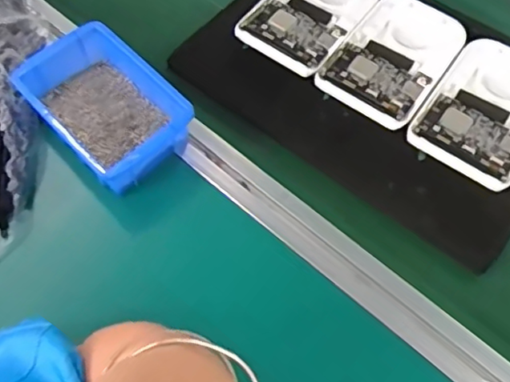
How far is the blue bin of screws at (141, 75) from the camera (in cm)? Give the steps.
Edge pixels: (51, 42), (162, 160)
Physical size: about 14.9 cm
Apparent size = sqrt((162 - 51)^2 + (160 - 42)^2) = 162 px
Focal length: about 570 px
Distance = focal length * physical size / apparent size = 570 * 14.9 / 162 = 52.4 cm
